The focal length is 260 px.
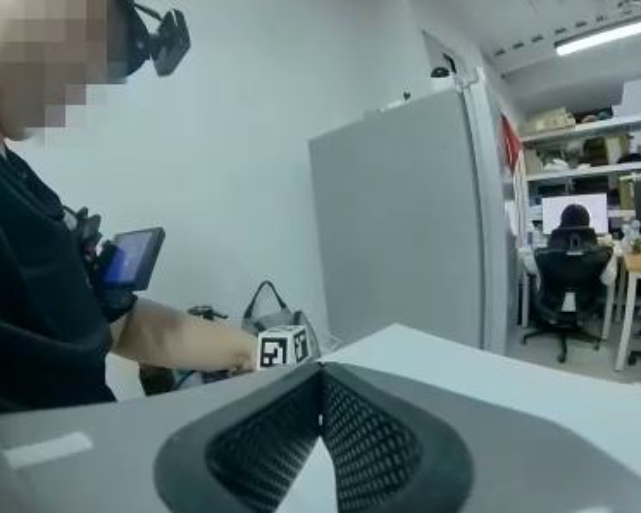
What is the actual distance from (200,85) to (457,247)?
2.896ft

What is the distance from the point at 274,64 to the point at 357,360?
3.304 feet

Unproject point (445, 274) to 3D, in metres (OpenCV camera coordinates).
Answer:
(0.284, 0.044, 0.561)

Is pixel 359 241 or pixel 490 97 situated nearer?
pixel 490 97

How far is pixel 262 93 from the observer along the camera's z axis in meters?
0.81

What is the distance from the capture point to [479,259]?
19.64 inches

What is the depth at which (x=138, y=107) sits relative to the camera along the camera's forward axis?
612 millimetres

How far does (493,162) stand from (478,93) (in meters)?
0.15

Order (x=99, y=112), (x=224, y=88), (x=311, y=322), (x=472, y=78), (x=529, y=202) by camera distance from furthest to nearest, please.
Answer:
(x=529, y=202), (x=311, y=322), (x=224, y=88), (x=99, y=112), (x=472, y=78)

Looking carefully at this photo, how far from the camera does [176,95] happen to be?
66.5 centimetres

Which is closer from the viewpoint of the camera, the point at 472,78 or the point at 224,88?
the point at 472,78

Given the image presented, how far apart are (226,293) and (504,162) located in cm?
83.4

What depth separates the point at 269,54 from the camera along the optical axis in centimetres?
81.2

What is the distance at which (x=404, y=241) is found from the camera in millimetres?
621

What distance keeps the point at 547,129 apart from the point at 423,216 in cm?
246.9

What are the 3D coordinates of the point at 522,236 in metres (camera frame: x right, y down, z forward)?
(1.878, -0.160, 2.050)

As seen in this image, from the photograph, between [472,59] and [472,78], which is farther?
[472,59]

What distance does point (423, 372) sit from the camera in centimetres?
30.7

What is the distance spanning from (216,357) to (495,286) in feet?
1.81

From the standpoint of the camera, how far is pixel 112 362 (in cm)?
61.8

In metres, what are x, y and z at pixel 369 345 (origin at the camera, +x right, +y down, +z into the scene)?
(0.077, 0.141, 0.402)

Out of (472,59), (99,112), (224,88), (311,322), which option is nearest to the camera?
(99,112)

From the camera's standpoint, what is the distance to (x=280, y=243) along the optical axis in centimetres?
88.7
